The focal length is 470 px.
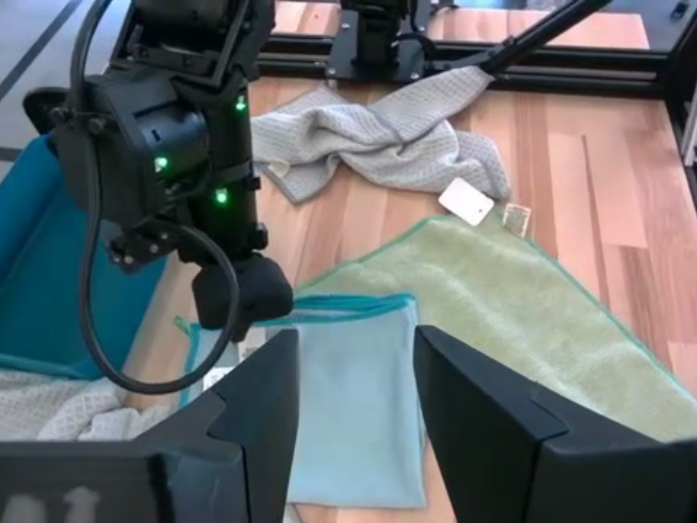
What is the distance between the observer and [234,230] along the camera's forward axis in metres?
0.328

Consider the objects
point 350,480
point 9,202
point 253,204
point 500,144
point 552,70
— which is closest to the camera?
point 253,204

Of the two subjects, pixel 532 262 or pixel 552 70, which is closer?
pixel 532 262

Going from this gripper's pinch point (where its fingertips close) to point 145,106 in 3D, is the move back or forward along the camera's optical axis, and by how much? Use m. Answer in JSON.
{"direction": "forward", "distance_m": 0.126}

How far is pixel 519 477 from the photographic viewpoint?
0.064 meters

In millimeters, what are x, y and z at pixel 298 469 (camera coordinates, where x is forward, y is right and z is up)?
(376, -41, -169)

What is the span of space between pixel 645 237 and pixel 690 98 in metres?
0.215

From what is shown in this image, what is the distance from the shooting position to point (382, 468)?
379mm

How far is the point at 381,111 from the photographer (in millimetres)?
582

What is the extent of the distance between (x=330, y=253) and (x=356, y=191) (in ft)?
0.294

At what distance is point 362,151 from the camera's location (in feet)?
1.801

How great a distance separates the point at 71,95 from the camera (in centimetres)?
22.4

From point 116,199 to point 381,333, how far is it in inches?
10.56

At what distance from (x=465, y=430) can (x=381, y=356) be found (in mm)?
353

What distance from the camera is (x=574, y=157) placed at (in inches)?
22.06

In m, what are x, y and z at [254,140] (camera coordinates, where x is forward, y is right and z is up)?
(0.568, -0.116, 0.148)

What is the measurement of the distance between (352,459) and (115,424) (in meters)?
0.197

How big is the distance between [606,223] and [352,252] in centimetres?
26.6

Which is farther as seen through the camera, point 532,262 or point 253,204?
point 532,262

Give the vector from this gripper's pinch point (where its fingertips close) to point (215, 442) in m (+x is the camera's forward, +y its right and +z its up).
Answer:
(-0.054, -0.017, -0.002)

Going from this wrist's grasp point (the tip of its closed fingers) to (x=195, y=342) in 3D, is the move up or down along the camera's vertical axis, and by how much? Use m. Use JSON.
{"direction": "down", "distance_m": 0.057}

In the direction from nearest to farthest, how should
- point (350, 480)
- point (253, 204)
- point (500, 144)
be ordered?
point (253, 204) < point (350, 480) < point (500, 144)

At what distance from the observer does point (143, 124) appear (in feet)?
0.764

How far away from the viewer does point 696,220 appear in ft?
1.671

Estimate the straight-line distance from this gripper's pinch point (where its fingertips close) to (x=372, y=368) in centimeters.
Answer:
32.0

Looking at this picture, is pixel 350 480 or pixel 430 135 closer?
pixel 350 480

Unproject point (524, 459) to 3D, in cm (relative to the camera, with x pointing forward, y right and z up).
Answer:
(6.3, 2.3, -2.6)
